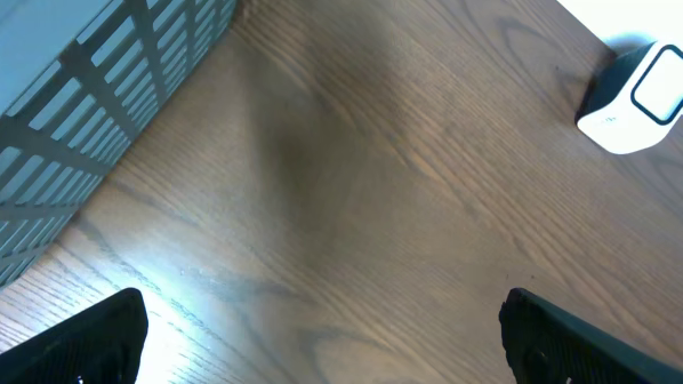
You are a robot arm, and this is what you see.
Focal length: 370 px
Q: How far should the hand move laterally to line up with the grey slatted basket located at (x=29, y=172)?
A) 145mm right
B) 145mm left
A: B
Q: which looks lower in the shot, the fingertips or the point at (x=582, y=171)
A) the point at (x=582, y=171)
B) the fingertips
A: B
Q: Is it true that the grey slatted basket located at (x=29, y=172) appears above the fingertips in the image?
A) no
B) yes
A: B
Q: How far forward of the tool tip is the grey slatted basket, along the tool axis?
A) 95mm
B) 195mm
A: A
